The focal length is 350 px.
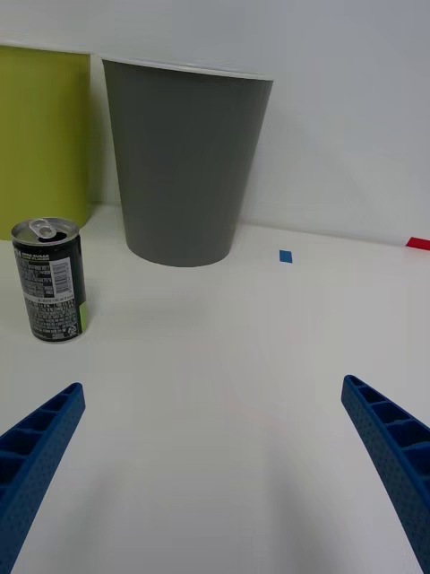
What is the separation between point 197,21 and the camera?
0.473m

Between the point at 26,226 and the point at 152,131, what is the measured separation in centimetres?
16.6

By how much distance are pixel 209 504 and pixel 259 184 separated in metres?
0.486

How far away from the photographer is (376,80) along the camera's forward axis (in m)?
0.491

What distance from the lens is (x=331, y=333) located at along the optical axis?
1.266 ft

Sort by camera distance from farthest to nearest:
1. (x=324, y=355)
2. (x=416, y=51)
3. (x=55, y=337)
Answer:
(x=416, y=51)
(x=324, y=355)
(x=55, y=337)

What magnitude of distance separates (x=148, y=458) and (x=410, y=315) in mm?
360

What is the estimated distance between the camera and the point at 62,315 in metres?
0.308

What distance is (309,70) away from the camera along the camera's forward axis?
49.2 centimetres

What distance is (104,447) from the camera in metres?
0.244

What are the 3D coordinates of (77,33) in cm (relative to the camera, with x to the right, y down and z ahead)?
(-18.9, -36.1, 49.0)

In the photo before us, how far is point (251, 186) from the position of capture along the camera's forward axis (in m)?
0.589

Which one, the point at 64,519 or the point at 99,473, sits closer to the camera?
the point at 64,519

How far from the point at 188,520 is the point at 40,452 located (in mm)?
147

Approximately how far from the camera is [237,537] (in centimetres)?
20.7

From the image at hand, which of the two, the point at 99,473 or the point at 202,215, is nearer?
the point at 99,473

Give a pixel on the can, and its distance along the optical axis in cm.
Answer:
[48, 279], 28.4 cm

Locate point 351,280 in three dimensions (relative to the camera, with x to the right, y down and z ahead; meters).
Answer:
(0.196, -0.013, 0.492)
